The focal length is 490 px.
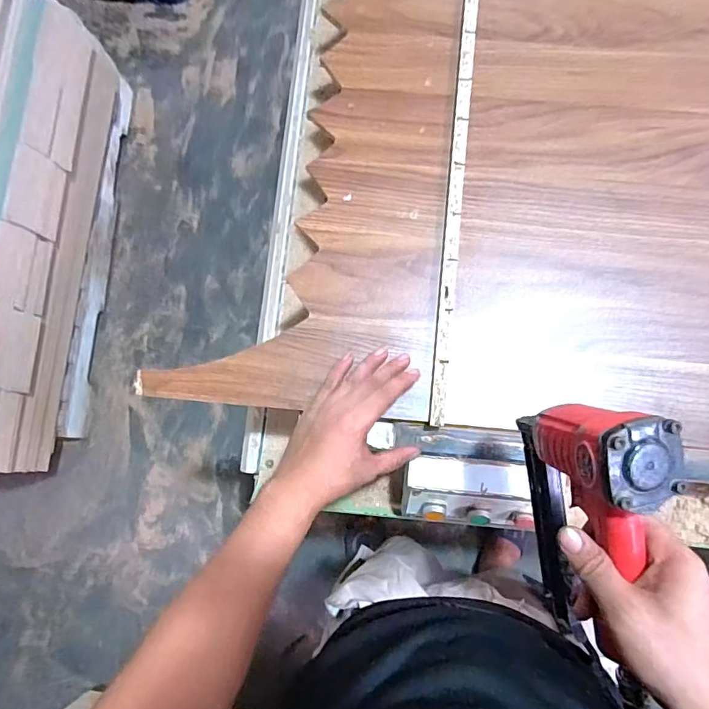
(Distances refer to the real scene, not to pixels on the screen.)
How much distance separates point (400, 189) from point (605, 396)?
1.115 feet

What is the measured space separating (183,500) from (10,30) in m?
1.19

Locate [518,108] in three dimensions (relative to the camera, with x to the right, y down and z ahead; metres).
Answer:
(0.202, -0.293, 0.620)

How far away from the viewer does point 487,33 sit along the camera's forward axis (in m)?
0.63

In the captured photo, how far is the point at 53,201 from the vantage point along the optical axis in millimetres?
1357

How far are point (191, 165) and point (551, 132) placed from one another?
4.441 feet

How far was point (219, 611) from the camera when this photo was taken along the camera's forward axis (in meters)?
0.39

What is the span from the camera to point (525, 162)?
0.60 metres

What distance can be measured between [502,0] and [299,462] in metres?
0.60

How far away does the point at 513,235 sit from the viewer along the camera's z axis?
22.91 inches

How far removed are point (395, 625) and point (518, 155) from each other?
537 mm

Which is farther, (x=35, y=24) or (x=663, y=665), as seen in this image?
(x=35, y=24)

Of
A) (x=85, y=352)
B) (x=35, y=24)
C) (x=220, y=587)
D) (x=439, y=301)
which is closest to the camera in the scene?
(x=220, y=587)

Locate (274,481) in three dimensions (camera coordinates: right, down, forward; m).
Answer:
(-0.078, 0.128, 0.480)

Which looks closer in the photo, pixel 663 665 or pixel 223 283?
pixel 663 665

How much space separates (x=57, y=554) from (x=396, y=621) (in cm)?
140.5

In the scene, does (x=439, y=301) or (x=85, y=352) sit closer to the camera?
(x=439, y=301)

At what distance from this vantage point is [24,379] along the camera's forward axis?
4.145 ft

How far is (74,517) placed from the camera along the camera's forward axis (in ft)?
4.70

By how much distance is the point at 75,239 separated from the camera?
1.46 m

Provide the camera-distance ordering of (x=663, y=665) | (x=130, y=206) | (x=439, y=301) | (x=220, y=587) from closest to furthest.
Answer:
1. (x=663, y=665)
2. (x=220, y=587)
3. (x=439, y=301)
4. (x=130, y=206)

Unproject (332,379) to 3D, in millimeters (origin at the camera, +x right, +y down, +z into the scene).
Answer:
(-23, 31, 546)

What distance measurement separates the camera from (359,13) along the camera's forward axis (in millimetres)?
668
